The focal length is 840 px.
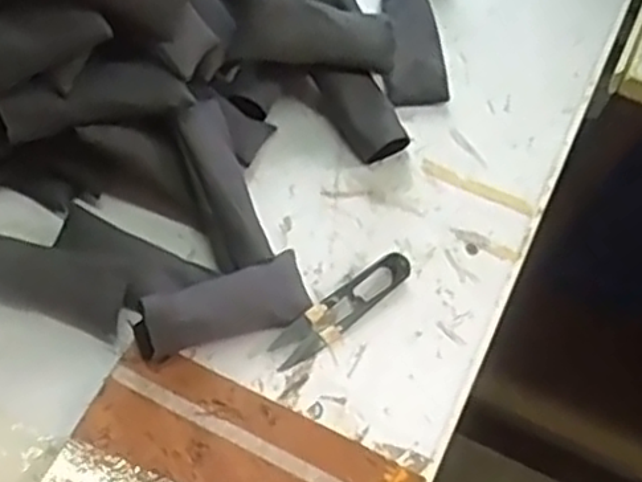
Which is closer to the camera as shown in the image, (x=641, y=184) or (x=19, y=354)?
(x=19, y=354)

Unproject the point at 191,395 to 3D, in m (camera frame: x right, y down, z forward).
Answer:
(-0.071, 0.084, 0.446)

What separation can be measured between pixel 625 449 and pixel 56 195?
0.910 m

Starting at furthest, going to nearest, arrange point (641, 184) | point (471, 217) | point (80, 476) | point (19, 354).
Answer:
1. point (641, 184)
2. point (471, 217)
3. point (19, 354)
4. point (80, 476)

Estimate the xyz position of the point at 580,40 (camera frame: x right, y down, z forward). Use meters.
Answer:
(0.178, -0.135, 0.633)

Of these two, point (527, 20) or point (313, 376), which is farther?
point (527, 20)

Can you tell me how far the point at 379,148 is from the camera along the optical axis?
0.552m

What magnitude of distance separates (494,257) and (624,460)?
28.99 inches

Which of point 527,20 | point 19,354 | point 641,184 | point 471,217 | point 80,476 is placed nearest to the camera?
point 80,476

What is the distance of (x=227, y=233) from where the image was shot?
492 millimetres

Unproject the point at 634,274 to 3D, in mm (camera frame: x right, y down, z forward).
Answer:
(380, 47, 1073)

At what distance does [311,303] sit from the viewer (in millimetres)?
492

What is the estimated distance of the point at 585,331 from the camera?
113.2 cm

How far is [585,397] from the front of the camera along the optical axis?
3.808 ft

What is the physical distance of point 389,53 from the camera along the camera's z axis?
0.560 m

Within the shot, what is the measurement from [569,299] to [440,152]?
62.2 cm

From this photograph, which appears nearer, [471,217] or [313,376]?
[313,376]

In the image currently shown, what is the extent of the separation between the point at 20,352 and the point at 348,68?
0.889 feet

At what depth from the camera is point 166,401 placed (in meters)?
0.442

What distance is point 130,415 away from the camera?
435mm

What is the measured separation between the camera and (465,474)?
1.233 meters

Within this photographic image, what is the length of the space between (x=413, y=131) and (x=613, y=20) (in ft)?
0.596
